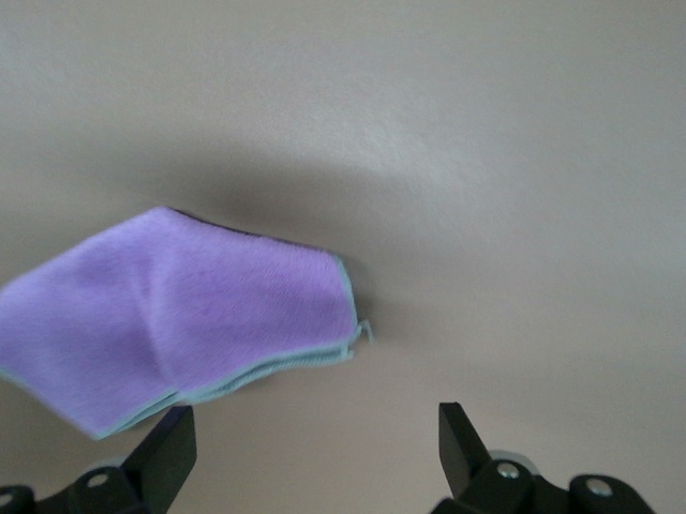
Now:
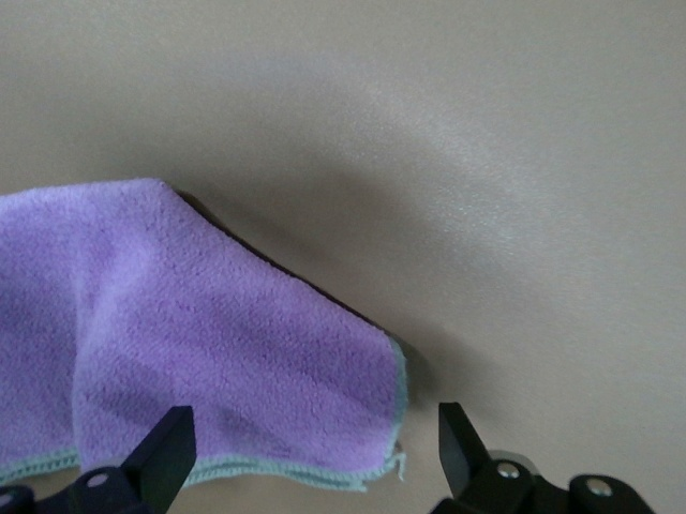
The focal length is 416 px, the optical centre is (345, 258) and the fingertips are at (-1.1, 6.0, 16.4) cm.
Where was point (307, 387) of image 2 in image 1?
[289, 296]
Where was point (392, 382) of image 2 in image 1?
[339, 277]
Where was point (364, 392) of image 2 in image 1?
[323, 287]
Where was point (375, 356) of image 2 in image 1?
[323, 264]
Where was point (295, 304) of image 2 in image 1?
[266, 250]
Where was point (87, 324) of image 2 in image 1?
[149, 307]
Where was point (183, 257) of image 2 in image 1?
[193, 244]
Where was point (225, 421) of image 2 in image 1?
[251, 335]
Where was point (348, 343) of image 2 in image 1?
[305, 263]
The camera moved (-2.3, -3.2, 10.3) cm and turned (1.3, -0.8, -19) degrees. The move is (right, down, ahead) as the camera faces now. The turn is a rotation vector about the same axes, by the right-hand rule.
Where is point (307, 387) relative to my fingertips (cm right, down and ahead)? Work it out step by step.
Match in image 1: (289, 296)
Lens distortion: small
With the camera's turn undone = (289, 296) rotated by (-1.3, 0.8, 19) degrees = (284, 286)
Disparity in y = 286 − 387 = -101 px
Pixels from centre = 286 − 258 = 28 px
Depth = (focal length × move down − pixels from centre × move ahead) ÷ disparity = (416 × (-3.2) − 28 × 10.3) ÷ (-101) = (-1331.2 − 288.4) ÷ (-101) = -1619.6 ÷ (-101) = 16.0 cm
Right of the camera = (x − centre x) × depth ÷ focal length = (307 − 345) × 16.0 ÷ 416 = -1.5 cm
Down from the camera = (y − centre y) × depth ÷ focal length = (387 − 258) × 16.0 ÷ 416 = 5.0 cm
From the fingertips = (right, down, depth) − fingertips = (-1.5, 5.0, 16.0) − (-1.1, 6.0, 16.4) = (-0.4, -1.0, -0.4) cm
Between the fingers? maybe
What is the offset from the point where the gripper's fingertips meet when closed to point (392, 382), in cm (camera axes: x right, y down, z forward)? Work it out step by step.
Match in image 1: (339, 277)
Lens distortion: small
With the camera's turn undone = (339, 277) rotated by (-1.3, 0.8, 19) degrees = (337, 284)
Disparity in y = 284 − 382 = -98 px
Pixels from centre = 284 − 258 = 26 px
Depth = (focal length × move down − pixels from centre × move ahead) ÷ disparity = (416 × (-3.2) − 26 × 10.3) ÷ (-98) = (-1331.2 − 267.8) ÷ (-98) = -1599 ÷ (-98) = 16.3 cm
Right of the camera = (x − centre x) × depth ÷ focal length = (392 − 345) × 16.3 ÷ 416 = 1.8 cm
Down from the camera = (y − centre y) × depth ÷ focal length = (382 − 258) × 16.3 ÷ 416 = 4.9 cm
From the fingertips = (right, down, depth) − fingertips = (1.8, 4.9, 16.3) − (-1.1, 6.0, 16.4) = (2.9, -1.1, -0.1) cm
Between the fingers? maybe
